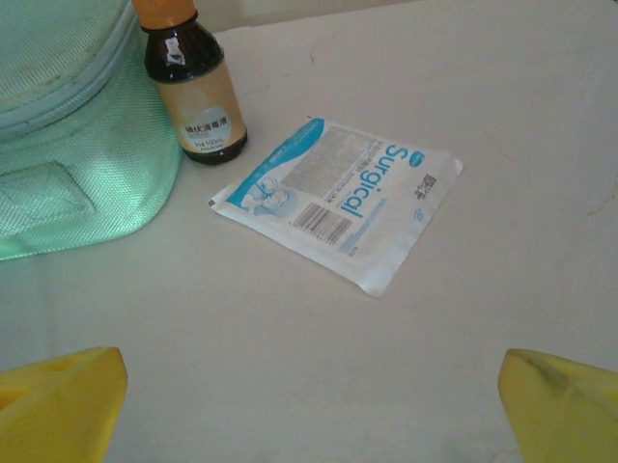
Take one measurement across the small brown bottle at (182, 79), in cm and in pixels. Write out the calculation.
Actual size ~ 3.9 cm
Endpoints: (157, 87), (226, 67)
Size in the image = sqrt((226 - 157)**2 + (87 - 67)**2) = 72 px
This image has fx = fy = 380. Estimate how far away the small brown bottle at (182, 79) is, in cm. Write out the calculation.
Depth = focal length * actual size / size in the image = 380 * 3.9 / 72 = 20.6 cm
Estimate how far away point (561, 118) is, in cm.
22.8
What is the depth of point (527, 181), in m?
0.200
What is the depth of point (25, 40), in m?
0.193
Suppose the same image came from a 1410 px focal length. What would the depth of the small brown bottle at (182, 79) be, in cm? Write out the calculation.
Depth = focal length * actual size / size in the image = 1410 * 3.9 / 72 = 76.4 cm
